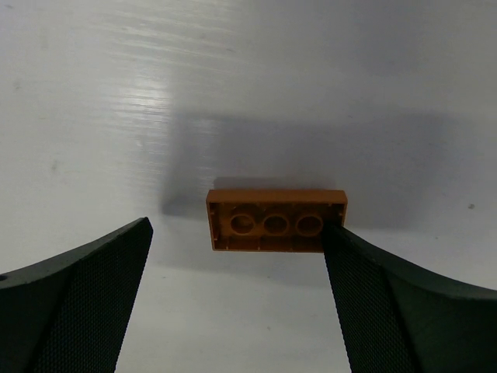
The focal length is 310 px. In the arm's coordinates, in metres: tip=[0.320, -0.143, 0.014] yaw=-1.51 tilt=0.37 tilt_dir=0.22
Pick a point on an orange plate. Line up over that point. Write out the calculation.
Orange plate: pixel (249, 219)
Where the gripper would land: (235, 224)
Error right in the picture ≈ 0.007 m
Error up in the picture ≈ 0.007 m
Picture right, in the arm's axes = (cos(yaw), sin(yaw)) = (cos(-1.51), sin(-1.51)) = (0.061, -0.998)
Picture up, in the arm's axes = (-sin(yaw), cos(yaw)) = (0.998, 0.061)
Move = error right × picture right + error up × picture up = 0.007 × (0.061, -0.998) + 0.007 × (0.998, 0.061) = (0.007, -0.007) m
New position = tip + move = (0.320, -0.143) + (0.007, -0.007) = (0.327, -0.150) m
Distance to move = √(0.007² + (-0.007)²) = 0.010 m
Lined up to begin with (within 0.02 m)? 0.010 < 0.02, so yes
